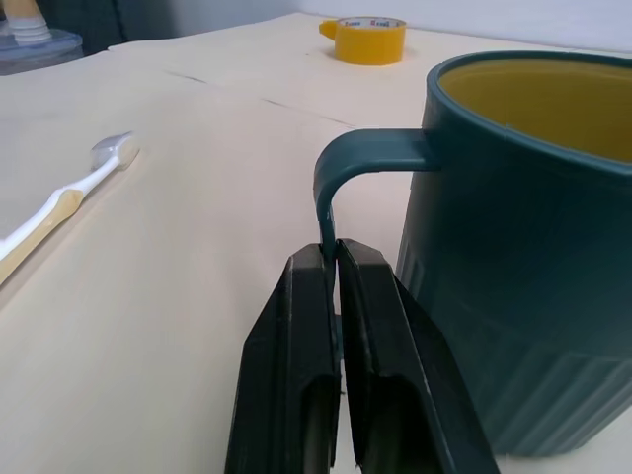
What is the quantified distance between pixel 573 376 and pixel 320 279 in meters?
0.067

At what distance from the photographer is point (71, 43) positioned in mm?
806

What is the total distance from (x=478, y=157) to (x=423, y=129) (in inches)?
0.74

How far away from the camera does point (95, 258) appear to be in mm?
198

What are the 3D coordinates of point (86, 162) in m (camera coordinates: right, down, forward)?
(-0.158, -0.052, 0.272)

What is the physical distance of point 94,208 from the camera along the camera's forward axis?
0.754ft

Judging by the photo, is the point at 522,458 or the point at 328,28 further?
the point at 328,28

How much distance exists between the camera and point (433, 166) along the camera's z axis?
86 mm

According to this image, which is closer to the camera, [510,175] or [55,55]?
[510,175]

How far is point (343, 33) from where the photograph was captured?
0.458m

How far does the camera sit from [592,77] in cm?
11.5

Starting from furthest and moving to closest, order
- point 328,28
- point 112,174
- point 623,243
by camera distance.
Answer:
point 328,28 → point 112,174 → point 623,243

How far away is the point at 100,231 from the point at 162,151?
9.5cm

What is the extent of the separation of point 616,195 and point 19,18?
1.028m

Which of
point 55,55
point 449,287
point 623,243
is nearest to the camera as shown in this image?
point 623,243

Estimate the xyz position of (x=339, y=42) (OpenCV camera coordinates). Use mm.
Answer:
(35, -236, 473)

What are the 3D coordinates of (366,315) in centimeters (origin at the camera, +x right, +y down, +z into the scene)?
(0.9, 1.3, 6.6)

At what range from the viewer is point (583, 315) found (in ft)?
0.256

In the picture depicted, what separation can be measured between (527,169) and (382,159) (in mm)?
27

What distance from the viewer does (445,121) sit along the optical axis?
0.083 m

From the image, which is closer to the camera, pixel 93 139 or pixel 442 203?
pixel 442 203

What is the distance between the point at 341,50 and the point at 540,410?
462 mm

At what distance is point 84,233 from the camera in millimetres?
213
